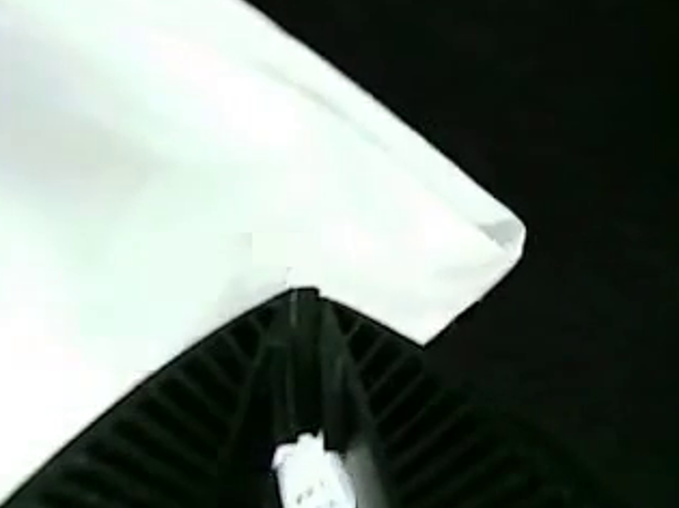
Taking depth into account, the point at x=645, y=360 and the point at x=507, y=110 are 6.1 cm apart.
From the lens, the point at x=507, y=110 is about 16.7 cm away.
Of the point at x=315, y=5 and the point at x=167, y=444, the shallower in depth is the point at x=167, y=444.
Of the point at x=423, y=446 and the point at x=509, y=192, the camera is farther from the point at x=509, y=192.
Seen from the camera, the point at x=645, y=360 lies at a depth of 19.0 cm.
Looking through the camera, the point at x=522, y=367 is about 19.4 cm away.
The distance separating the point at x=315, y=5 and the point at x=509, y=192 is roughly 4.8 cm.
